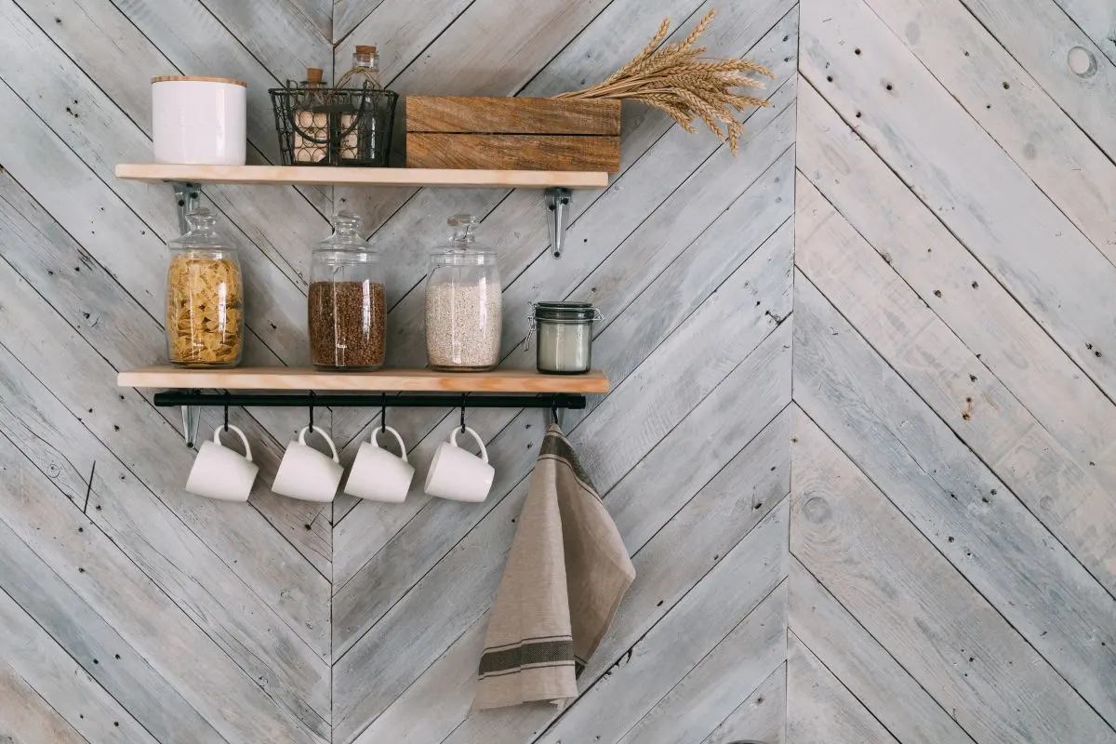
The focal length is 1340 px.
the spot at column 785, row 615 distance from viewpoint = 221 centimeters
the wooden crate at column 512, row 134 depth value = 201 centimeters
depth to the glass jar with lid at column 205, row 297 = 203 centimeters
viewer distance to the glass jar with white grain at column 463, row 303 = 204 centimeters
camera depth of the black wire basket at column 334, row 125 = 201 centimeters
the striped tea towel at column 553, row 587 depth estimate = 206 centimeters
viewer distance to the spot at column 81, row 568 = 218 centimeters
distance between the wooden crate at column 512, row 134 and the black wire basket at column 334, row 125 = 27 centimeters
